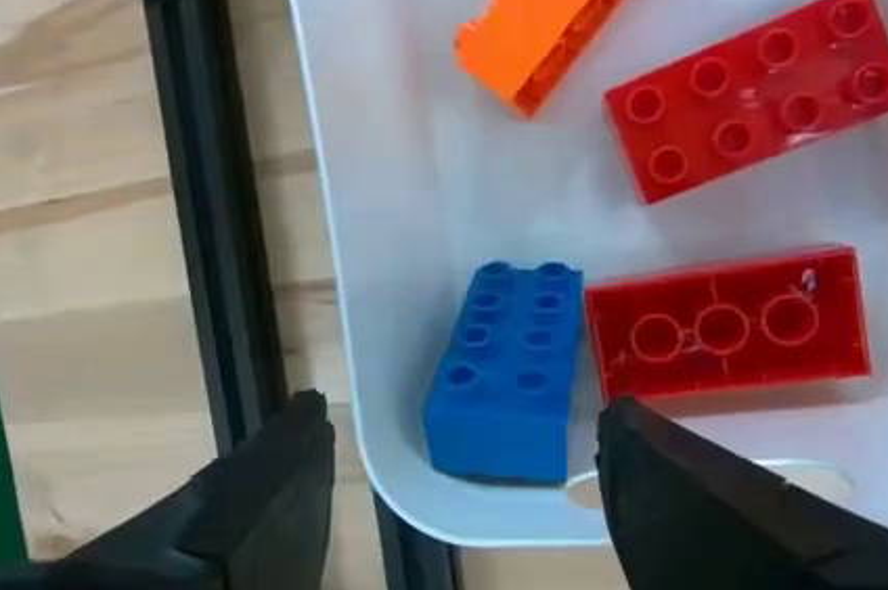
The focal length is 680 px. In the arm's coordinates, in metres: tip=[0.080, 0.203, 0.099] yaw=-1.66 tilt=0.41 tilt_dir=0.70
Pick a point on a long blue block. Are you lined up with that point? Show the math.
Long blue block: pixel (499, 394)
Spot straight below the gripper: (516, 372)
Offset right in the image: about -0.003 m
Offset up in the image: about -0.005 m
Image right, in the arm's axes = (cos(yaw), sin(yaw)) = (cos(-1.66), sin(-1.66)) = (-0.089, -0.996)
Image up, in the arm's axes = (-sin(yaw), cos(yaw)) = (0.996, -0.089)
Move = offset right * image right + offset up * image up = -0.003 * (-0.089, -0.996) + (-0.005) * (0.996, -0.089) = (-0.005, 0.003) m
Target = tip + move = (0.080, 0.203) + (-0.005, 0.003) = (0.075, 0.206) m
Distance to move = sqrt((-0.005)^2 + 0.003^2) = 0.006 m
Lined up (within 0.02 m)? 0.006 < 0.02, so yes
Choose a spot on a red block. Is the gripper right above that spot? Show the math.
Red block: pixel (798, 80)
Spot straight below the gripper: (516, 372)
Offset right in the image: about 0.065 m
Offset up in the image: about 0.070 m
Image right, in the arm's axes = (cos(yaw), sin(yaw)) = (cos(-1.66), sin(-1.66)) = (-0.089, -0.996)
Image up, in the arm's axes = (-sin(yaw), cos(yaw)) = (0.996, -0.089)
Move = offset right * image right + offset up * image up = 0.065 * (-0.089, -0.996) + 0.070 * (0.996, -0.089) = (0.064, -0.071) m
Target = tip + move = (0.080, 0.203) + (0.064, -0.071) = (0.144, 0.132) m
Distance to move = sqrt(0.064^2 + (-0.071)^2) = 0.096 m
Lined up (within 0.02 m)? 0.096 >= 0.02, so no
